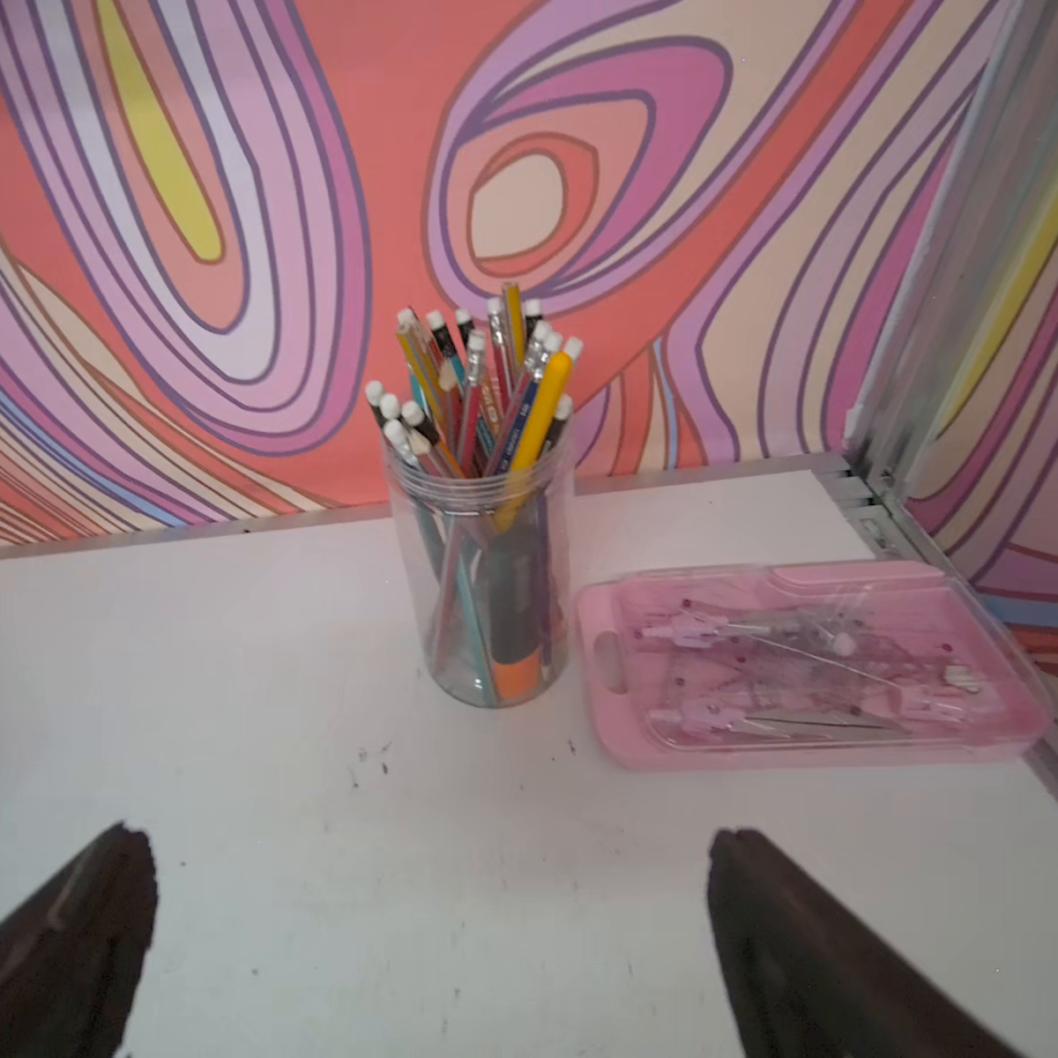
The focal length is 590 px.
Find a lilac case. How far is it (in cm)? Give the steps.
Pixel: (836, 663)
Opposite edges: (810, 565), (816, 764)
Apparent size = sqrt((816 - 810)^2 + (764 - 565)^2) = 199 px
Real size: about 10.9 cm
Depth = focal length * real size / apparent size = 590 * 10.9 / 199 = 32.3 cm
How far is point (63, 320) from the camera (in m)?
0.403
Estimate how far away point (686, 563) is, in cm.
39.2
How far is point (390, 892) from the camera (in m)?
0.276
